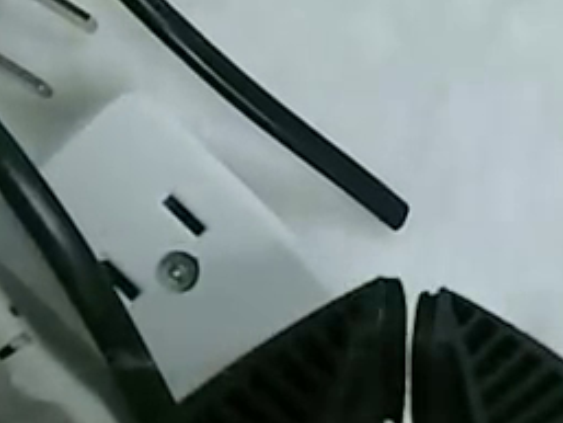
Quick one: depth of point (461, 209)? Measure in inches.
Close to 6.2 inches.
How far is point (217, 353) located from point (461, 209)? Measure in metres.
I get 0.046 metres.
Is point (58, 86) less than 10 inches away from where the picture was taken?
Yes
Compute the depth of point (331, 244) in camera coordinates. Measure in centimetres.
The camera is 15.7 centimetres from point (331, 244).
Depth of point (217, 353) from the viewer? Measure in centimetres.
I'd estimate 13.7 centimetres.
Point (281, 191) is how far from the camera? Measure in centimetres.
It's roughly 15.9 centimetres from the lens.
